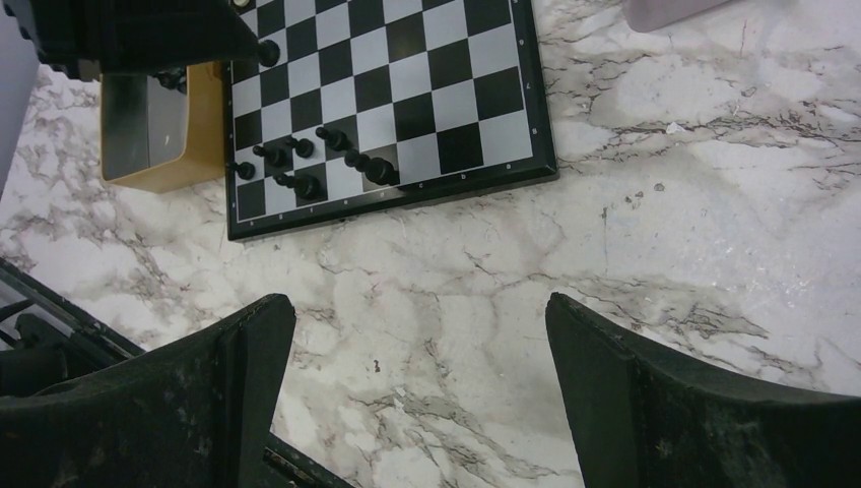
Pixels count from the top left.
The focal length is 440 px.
What about the board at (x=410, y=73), within 100 mm of the jaw tips? Answer yes or no.
No
Robot, is the black pawn at (x=303, y=146) under 400 mm from your finger tips? Answer yes or no.
Yes
